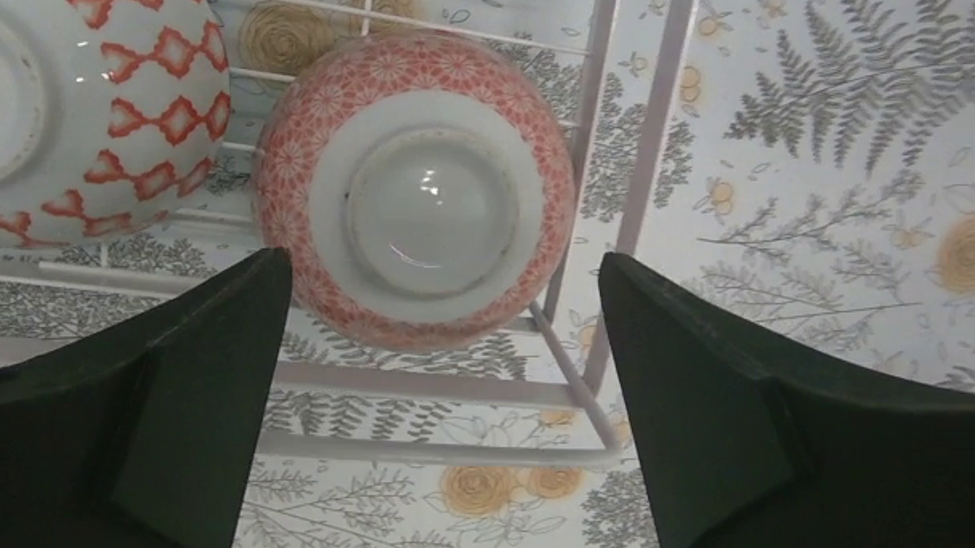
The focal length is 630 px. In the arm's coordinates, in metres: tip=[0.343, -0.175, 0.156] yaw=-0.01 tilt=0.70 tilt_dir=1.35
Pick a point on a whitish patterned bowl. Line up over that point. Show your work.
Whitish patterned bowl: pixel (89, 80)
Spot straight below the gripper: (427, 235)
Error right in the picture ≈ -0.089 m
Error up in the picture ≈ 0.043 m
Picture right, in the arm's axes = (cos(yaw), sin(yaw)) = (cos(-0.01), sin(-0.01)) = (1.000, -0.010)
Picture up, in the arm's axes = (-sin(yaw), cos(yaw)) = (0.010, 1.000)
Move = error right · picture right + error up · picture up = -0.089 · (1.000, -0.010) + 0.043 · (0.010, 1.000) = (-0.089, 0.044) m
Target = tip + move = (0.343, -0.175) + (-0.089, 0.044) = (0.254, -0.131) m
Length of the move = √((-0.089)² + 0.044²) = 0.099 m
Lined up before moving (within 0.02 m)? 0.099 ≥ 0.02, so no
